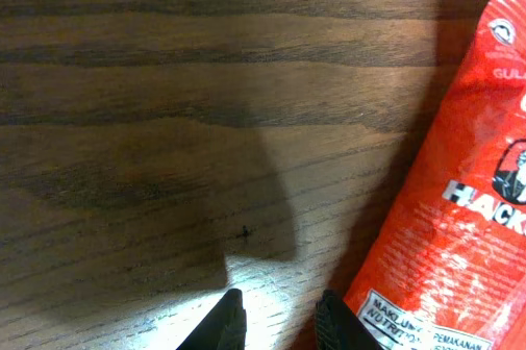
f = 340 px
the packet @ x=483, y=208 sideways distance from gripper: right: 5.7 centimeters
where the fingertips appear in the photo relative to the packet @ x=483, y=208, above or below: below
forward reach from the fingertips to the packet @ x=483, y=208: 0.9 centimeters
